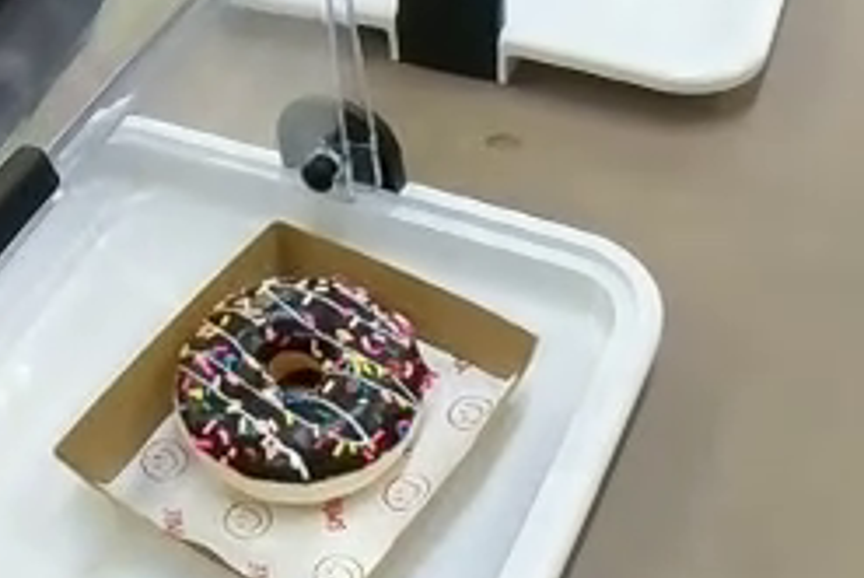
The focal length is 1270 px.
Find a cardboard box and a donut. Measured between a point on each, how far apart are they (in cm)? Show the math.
Cardboard box: at (309, 555), depth ≈ 45.5 cm
Donut: at (302, 387), depth ≈ 49.3 cm
Gap in the image plane ≈ 6.1 cm
Depth gap = 49.3 - 45.5 = 3.8 cm
Distance = √(gap in the image plane² + depth gap²) = √(6.1² + 3.8²) = 7.2 cm
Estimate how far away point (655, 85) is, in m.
0.575
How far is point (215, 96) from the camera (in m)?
0.583
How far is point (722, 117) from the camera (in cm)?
59.2
